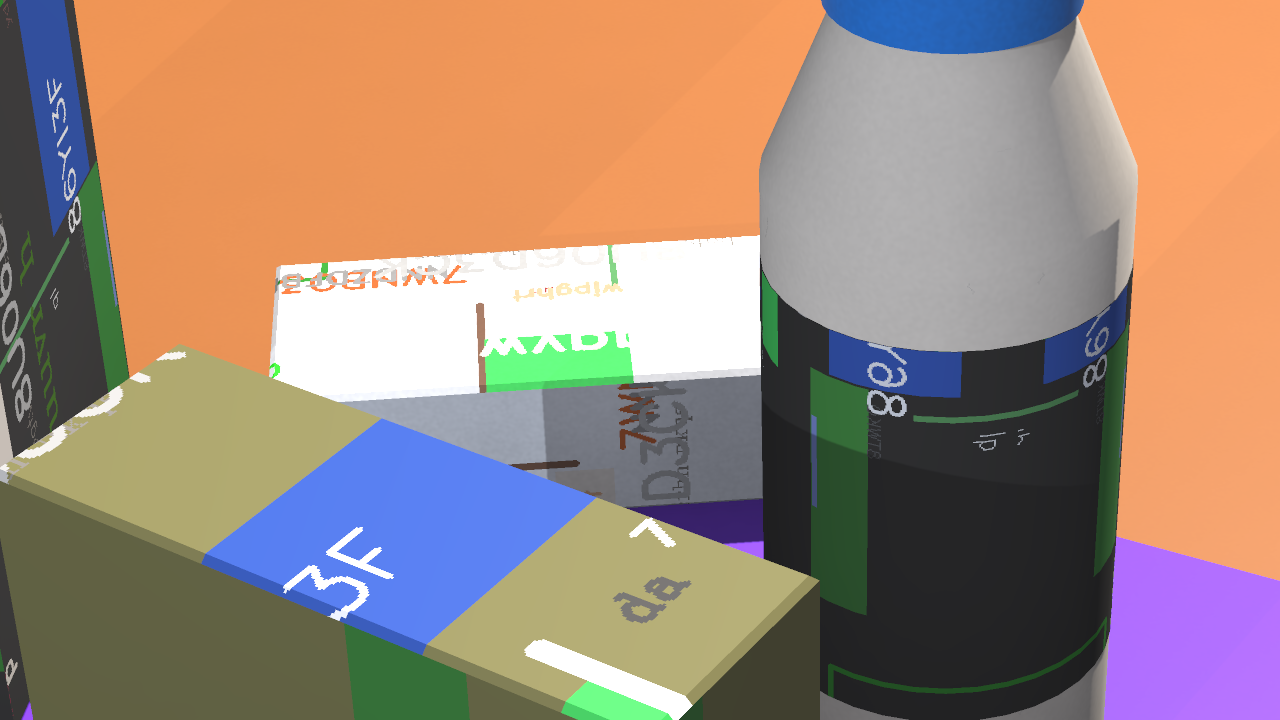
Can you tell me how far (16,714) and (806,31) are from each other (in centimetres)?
23.0

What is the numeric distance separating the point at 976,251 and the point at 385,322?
128mm

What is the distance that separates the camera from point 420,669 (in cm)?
29.5

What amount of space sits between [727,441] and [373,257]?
0.309ft

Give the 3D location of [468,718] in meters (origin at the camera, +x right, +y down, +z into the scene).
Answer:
(-0.017, 0.035, 0.294)

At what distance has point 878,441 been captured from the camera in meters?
0.354

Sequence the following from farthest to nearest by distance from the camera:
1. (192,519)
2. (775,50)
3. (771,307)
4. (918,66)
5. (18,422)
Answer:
1. (775,50)
2. (18,422)
3. (771,307)
4. (918,66)
5. (192,519)

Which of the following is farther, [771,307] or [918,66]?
[771,307]

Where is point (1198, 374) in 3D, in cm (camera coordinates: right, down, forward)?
(8.6, 0.2, 46.6)

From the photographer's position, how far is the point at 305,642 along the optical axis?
0.995ft

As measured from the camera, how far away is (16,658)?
1.314 ft

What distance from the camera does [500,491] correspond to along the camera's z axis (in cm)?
31.5

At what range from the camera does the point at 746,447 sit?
0.436m

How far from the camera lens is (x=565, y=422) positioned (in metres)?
0.431

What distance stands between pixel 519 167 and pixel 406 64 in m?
0.046

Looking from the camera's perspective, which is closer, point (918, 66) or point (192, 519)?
point (192, 519)

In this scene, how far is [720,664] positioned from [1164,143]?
26.1 cm

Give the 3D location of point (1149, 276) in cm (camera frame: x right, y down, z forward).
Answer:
(8.3, -1.4, 49.1)

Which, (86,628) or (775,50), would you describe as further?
(775,50)

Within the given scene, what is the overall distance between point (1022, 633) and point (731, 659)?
0.287ft

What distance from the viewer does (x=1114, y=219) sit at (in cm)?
34.6

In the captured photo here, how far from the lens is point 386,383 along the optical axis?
1.407 ft

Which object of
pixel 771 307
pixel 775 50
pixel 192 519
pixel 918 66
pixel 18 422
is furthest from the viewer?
pixel 775 50
